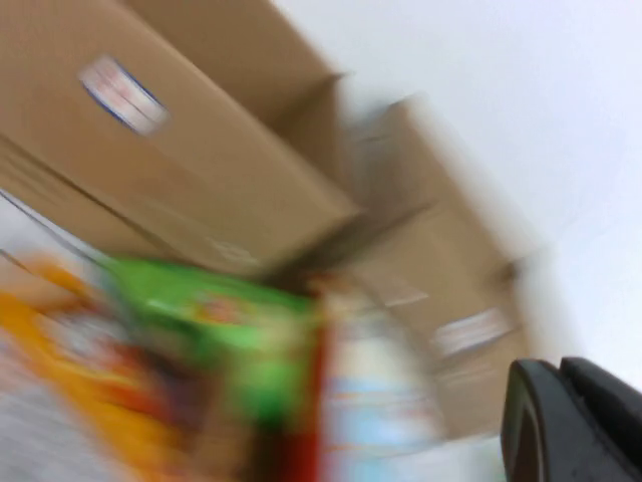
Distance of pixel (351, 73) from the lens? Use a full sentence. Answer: Pixel (351, 73) has a depth from the camera of 22.7 in.
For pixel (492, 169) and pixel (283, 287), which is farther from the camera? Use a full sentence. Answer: Between pixel (283, 287) and pixel (492, 169), the one that lies farther from the camera is pixel (492, 169).
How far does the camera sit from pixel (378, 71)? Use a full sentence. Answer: Pixel (378, 71) appears at a camera distance of 22.7 in.
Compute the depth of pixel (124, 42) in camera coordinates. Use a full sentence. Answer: Along the camera's viewing axis, pixel (124, 42) is 12.6 in out.
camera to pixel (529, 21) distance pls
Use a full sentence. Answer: Judging by eye, pixel (529, 21) is 21.9 in from the camera.
